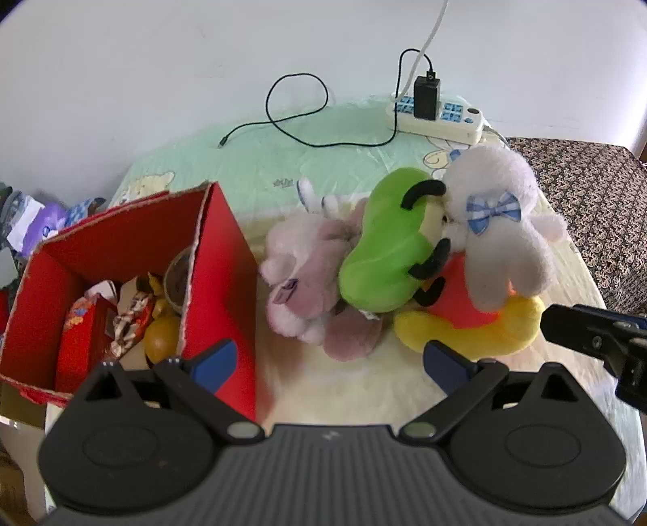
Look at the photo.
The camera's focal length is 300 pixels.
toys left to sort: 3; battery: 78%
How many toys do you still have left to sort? There are 3 toys left to sort.
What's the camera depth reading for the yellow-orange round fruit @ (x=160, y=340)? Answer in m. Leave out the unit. 0.243
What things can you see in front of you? I can see a red box with assorted items in it, several plush toys, a power strip and a black cable on a covered table.
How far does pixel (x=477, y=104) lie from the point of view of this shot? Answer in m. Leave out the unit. 0.558
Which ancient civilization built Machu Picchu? The Inca
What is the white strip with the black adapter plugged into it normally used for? Powering several electrical devices
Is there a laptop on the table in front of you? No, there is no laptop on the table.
